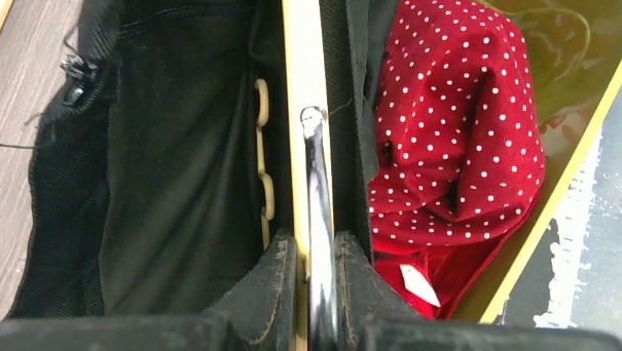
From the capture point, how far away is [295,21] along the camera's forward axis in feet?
0.404

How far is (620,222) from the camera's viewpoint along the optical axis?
0.467m

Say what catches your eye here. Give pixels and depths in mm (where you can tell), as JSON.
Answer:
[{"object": "metal hook", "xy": [319, 191], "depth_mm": 115}, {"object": "skirt", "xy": [171, 151]}, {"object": "wooden bar", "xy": [293, 37], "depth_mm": 123}]

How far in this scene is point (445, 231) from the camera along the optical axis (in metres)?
0.301

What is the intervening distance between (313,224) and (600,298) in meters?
0.470

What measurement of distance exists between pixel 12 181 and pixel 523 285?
0.549m

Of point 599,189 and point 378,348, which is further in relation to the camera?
point 599,189

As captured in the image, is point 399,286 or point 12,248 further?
point 12,248

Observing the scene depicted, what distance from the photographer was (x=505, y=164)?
0.888 ft

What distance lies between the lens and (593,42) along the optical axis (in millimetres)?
355

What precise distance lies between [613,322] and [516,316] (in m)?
0.101

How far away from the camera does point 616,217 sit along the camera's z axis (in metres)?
0.468

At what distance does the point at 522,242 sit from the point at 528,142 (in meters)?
0.073

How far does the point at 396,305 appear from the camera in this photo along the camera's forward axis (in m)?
0.081

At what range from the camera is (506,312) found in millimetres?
453

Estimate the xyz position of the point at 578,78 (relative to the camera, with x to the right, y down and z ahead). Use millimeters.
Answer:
(222, -81, 360)

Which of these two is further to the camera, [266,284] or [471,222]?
[471,222]

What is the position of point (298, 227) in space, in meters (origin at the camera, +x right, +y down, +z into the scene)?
(-0.003, 0.013, 0.117)
